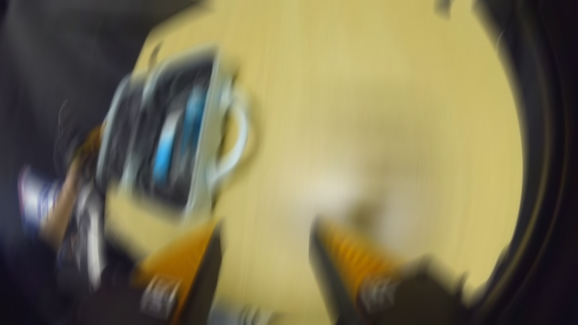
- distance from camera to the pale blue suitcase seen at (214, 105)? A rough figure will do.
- 35 centimetres
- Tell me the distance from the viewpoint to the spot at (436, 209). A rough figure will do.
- 26 centimetres
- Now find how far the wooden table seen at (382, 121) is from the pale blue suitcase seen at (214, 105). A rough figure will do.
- 25 centimetres
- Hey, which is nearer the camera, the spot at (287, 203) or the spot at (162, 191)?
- The spot at (287, 203)
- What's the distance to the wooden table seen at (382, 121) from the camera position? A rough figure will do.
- 31 centimetres
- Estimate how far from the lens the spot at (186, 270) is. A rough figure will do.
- 10 centimetres
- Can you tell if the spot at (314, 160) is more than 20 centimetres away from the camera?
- Yes
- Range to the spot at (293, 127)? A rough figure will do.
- 36 centimetres
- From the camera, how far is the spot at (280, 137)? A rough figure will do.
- 37 centimetres
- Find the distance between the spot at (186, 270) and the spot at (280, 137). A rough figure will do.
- 29 centimetres
